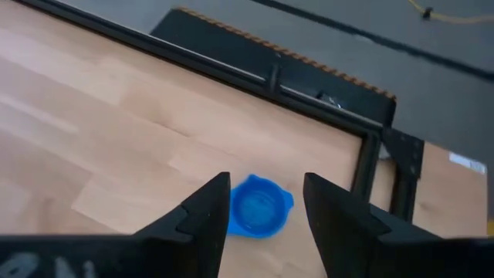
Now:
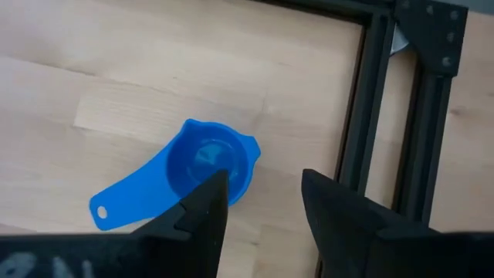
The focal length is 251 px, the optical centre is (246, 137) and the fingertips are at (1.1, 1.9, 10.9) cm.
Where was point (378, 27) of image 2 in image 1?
[371, 141]
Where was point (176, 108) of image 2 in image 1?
[238, 168]
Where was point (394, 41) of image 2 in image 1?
[381, 151]
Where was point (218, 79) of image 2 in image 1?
[267, 154]
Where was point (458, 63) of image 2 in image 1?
[420, 171]
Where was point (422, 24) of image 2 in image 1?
[398, 145]
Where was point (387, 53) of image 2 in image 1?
[377, 158]
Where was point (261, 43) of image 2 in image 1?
[296, 137]
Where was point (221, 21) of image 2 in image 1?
[273, 119]
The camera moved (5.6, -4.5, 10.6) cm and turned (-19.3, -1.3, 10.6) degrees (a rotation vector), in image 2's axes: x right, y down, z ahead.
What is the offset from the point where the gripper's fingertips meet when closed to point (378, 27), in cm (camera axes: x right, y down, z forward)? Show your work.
Same point in image 1: (371, 141)
Lens distortion: small
With the camera's turn undone = (371, 141) rotated by (19.3, 1.3, -10.6) degrees = (378, 27)
Parallax in x = 378 − 378 = 0 px, too small to triangulate
Estimated depth ≈ 22.4 cm
Right of the camera ≈ 12.0 cm
Down from the camera ≈ -10.0 cm
From the fingertips = (right, down, depth) − fingertips = (12.0, -10.0, 22.4) − (1.1, 1.9, 10.9) = (10.9, -11.9, 11.5) cm
Would closing now pinch that exact spot? no
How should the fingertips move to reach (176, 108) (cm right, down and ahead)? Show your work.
Same point in image 1: (238, 168)
Lens distortion: small
With the camera's turn undone = (238, 168) rotated by (19.3, 1.3, -10.6) degrees = (242, 83)
Parallax in x = 242 − 176 = 66 px
Pixels from centre = 242 − 246 = -4 px
Depth = (focal length × move right − pixels from centre × move ahead) ÷ parallax = (251 × 5.6 − (-4) × 10.6) ÷ 66 = (1405.6 − (-42.4)) ÷ 66 = 1448 ÷ 66 = 21.9 cm
Right of the camera = (x − centre x) × depth ÷ focal length = (176 − 246) × 21.9 ÷ 251 = -6.1 cm
Down from the camera = (y − centre y) × depth ÷ focal length = (108 − 137) × 21.9 ÷ 251 = -2.5 cm
From the fingertips = (right, down, depth) − fingertips = (-6.1, -2.5, 21.9) − (1.1, 1.9, 10.9) = (-7.2, -4.4, 11.0) cm
Would closing now pinch that exact spot? no
